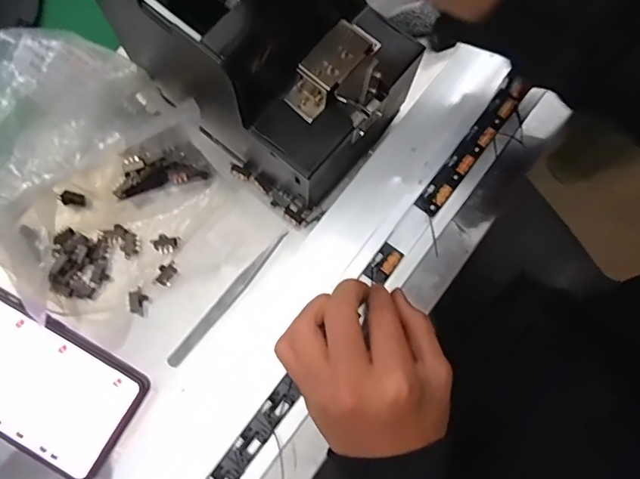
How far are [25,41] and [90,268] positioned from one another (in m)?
0.165

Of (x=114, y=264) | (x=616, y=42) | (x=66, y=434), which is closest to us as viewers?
(x=616, y=42)

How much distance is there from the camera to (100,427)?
1.102 ft

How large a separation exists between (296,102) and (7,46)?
0.655 feet

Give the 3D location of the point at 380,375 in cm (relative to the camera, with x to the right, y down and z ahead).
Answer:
(3.4, 7.7, 27.1)

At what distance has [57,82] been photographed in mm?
349

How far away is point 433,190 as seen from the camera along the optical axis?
35.1cm

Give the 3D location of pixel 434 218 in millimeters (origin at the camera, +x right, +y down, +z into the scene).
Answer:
(84, -15, 354)

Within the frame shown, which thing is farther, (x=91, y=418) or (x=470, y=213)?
(x=470, y=213)

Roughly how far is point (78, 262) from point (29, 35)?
16.3 centimetres

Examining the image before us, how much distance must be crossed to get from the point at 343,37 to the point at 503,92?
5.54 inches

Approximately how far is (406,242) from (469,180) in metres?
0.066

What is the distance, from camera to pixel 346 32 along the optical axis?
1.000 feet

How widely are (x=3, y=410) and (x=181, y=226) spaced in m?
0.178

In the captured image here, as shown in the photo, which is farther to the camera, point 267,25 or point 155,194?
point 155,194

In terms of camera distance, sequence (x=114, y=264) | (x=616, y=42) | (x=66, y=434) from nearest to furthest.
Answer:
1. (x=616, y=42)
2. (x=66, y=434)
3. (x=114, y=264)

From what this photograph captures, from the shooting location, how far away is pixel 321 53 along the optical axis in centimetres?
30.2

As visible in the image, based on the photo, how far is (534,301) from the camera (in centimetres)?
44.6

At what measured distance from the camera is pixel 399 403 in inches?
10.31

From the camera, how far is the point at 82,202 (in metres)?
0.378

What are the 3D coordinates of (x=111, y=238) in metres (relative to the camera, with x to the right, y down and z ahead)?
(-0.160, -0.001, 0.369)

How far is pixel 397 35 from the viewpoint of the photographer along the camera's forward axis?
1.102ft
